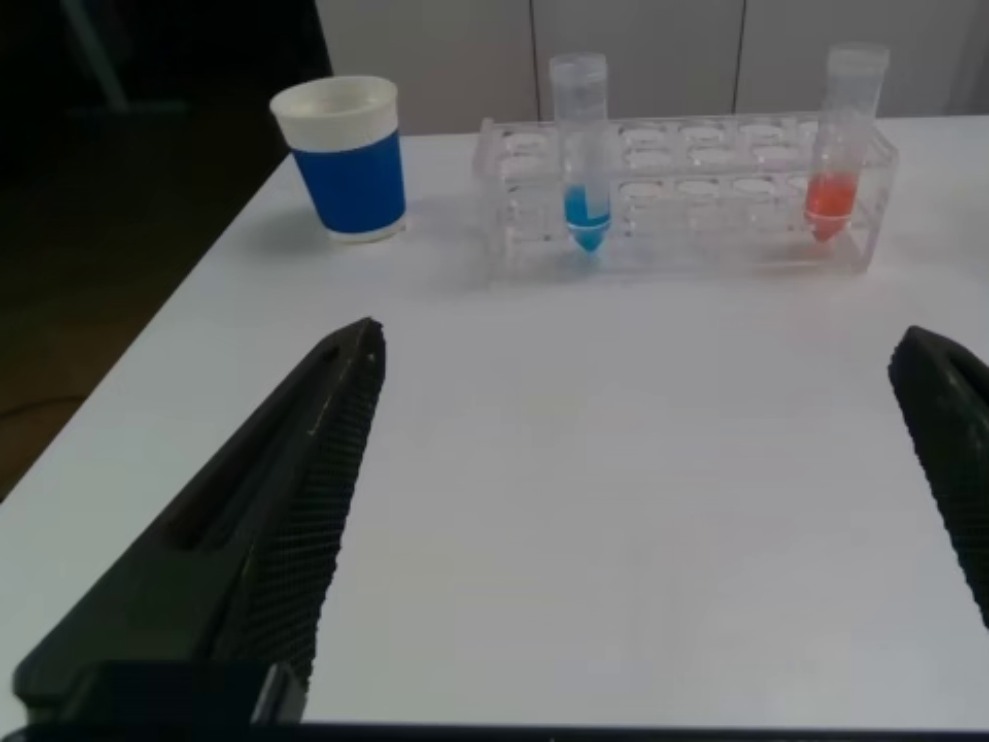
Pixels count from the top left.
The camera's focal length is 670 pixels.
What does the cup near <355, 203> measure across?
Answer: Approximately 6 centimeters.
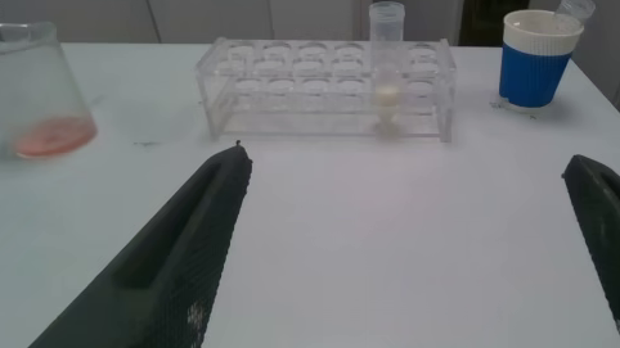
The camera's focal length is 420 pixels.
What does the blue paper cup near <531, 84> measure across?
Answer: Approximately 6 centimeters.
